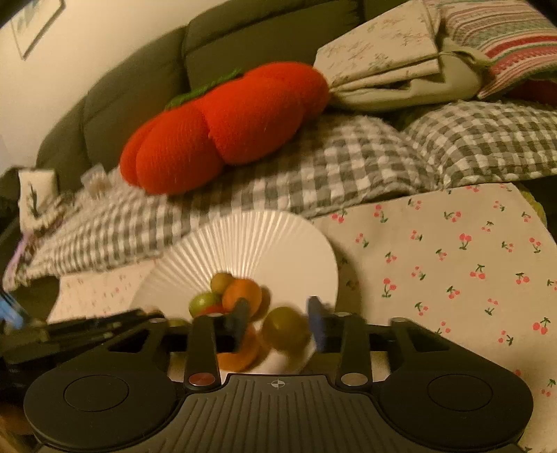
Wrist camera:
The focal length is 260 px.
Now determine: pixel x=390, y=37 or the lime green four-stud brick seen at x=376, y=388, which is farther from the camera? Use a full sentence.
I don't see any lime green four-stud brick in this image.
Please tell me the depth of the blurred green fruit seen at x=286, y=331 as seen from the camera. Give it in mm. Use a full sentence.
The camera depth at the blurred green fruit seen at x=286, y=331 is 146 mm.
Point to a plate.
x=279, y=244
